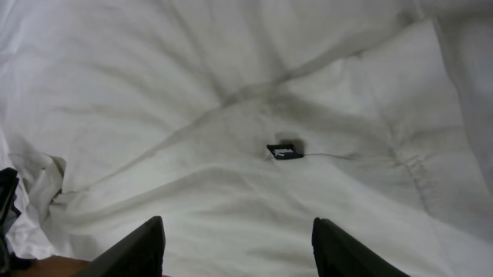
gripper tip distance to the white fabric at [155, 88] ... 13.9 centimetres
